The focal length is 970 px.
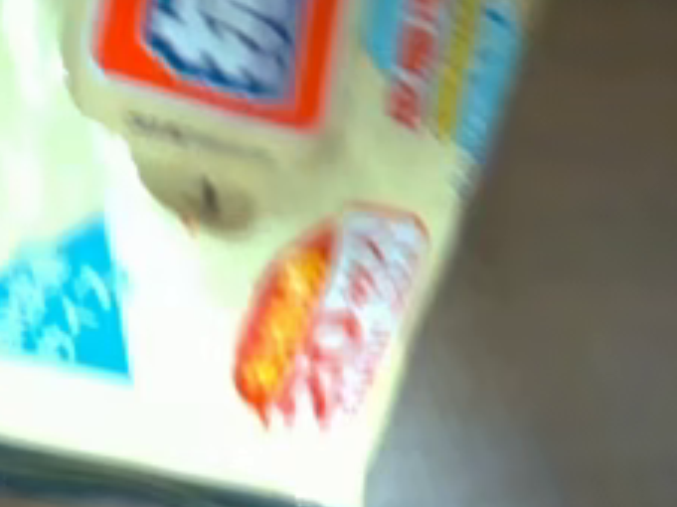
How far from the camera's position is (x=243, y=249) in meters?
0.143

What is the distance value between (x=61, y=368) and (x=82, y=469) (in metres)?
0.020

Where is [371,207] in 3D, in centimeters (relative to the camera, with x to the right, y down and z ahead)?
(0.4, -0.7, 15.3)

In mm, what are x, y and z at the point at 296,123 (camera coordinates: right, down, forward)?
(-7, -18, 142)

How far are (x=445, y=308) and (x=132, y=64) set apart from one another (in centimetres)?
10.1

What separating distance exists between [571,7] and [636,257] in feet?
0.194

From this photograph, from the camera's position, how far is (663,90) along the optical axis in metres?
0.221

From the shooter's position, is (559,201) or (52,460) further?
(559,201)

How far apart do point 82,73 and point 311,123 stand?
0.115 ft

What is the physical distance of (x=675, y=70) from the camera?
0.725 feet

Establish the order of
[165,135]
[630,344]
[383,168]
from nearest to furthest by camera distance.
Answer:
1. [165,135]
2. [383,168]
3. [630,344]

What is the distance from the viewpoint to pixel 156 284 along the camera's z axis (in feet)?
0.451

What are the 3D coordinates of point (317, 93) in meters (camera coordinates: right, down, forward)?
(-0.004, -0.023, 0.143)

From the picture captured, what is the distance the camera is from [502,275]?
21.3 cm

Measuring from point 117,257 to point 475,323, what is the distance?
10.0cm

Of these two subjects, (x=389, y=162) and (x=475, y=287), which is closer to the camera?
(x=389, y=162)

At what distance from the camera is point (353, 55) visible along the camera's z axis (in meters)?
0.145

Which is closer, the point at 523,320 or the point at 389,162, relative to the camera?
the point at 389,162

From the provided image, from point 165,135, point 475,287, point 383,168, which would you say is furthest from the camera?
point 475,287

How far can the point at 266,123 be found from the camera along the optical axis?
0.139 m

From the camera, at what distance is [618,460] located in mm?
244

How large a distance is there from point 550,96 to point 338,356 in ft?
0.263

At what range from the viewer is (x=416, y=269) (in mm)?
161
